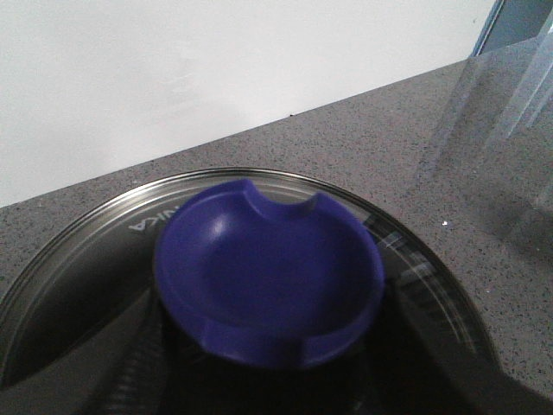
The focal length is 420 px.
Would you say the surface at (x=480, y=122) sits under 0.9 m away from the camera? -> yes
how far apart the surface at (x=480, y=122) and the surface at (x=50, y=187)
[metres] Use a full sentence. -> The straight-line distance between the surface at (x=480, y=122) and the surface at (x=50, y=187) is 0.492 m.
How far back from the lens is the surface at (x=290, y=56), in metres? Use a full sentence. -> In this image, the depth of the surface at (x=290, y=56) is roughly 0.443 m.
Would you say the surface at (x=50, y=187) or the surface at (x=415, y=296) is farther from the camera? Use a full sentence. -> Out of the surface at (x=50, y=187) and the surface at (x=415, y=296), the one further from the camera is the surface at (x=50, y=187).
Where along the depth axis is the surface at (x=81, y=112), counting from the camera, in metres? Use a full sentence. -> The surface at (x=81, y=112) appears at a camera distance of 0.342 m.
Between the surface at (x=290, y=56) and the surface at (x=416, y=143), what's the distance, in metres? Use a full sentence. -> The Euclidean distance from the surface at (x=290, y=56) to the surface at (x=416, y=143) measures 0.178 m.
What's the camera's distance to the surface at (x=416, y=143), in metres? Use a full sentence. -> The distance between the lens and the surface at (x=416, y=143) is 0.496 m.
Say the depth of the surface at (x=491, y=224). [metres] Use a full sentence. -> The distance between the lens and the surface at (x=491, y=224) is 0.417 m.
